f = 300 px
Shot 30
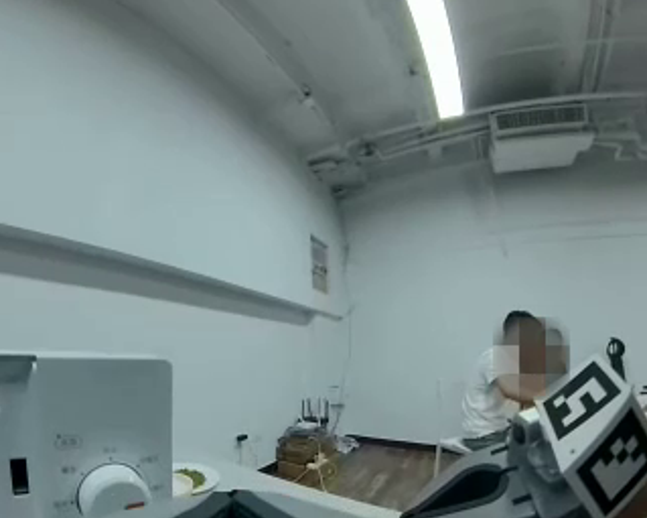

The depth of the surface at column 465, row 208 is 3.56 m.
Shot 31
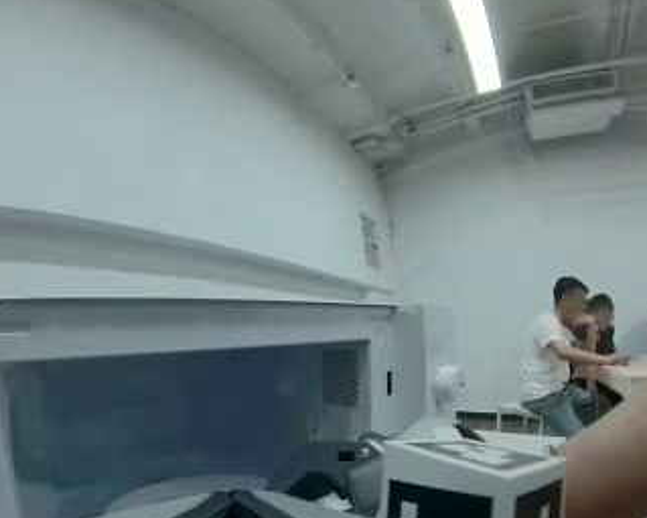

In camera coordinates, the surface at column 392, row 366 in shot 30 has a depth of 3.36 m.
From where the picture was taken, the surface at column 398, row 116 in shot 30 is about 3.25 m away.
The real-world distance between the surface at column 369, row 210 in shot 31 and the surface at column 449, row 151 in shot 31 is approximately 1.31 m.
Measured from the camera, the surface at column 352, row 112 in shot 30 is 3.15 m away.
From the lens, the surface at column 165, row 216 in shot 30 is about 1.51 m away.
